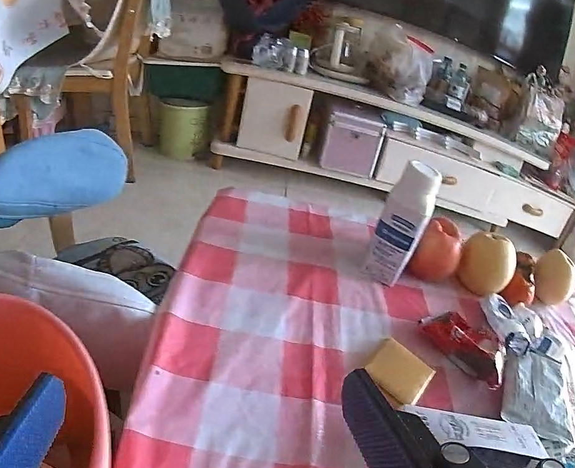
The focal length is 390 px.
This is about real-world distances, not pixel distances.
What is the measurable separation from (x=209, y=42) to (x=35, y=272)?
1.31m

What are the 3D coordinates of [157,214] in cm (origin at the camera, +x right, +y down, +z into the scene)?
(-41.9, -6.8, 120.6)

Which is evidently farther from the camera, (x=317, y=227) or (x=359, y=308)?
(x=317, y=227)

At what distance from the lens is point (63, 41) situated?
103.3cm

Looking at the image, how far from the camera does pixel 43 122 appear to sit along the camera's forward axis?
126.4cm

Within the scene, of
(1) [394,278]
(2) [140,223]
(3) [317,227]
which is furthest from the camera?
(2) [140,223]

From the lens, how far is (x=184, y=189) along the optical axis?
1.36m

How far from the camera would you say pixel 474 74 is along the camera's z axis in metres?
1.51

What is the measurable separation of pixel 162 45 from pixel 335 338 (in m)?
1.40

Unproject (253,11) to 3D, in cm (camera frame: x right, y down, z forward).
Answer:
(-8.1, -79.5, 121.1)

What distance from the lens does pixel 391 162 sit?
145.5 cm

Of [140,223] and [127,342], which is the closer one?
[127,342]

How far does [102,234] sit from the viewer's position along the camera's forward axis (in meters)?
1.06

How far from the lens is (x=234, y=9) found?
1231 mm

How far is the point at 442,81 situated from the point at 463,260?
1.35 m

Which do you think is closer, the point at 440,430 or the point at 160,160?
the point at 440,430

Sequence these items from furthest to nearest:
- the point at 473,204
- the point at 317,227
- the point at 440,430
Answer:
the point at 473,204, the point at 317,227, the point at 440,430

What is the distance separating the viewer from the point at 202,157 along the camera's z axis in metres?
1.56

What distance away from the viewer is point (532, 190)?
1497 mm

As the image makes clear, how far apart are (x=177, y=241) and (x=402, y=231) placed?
2.803 ft

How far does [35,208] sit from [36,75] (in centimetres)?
82.6

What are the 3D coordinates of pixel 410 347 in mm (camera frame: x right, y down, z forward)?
(124, 106, 354)

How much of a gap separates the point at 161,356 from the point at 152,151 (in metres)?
1.44
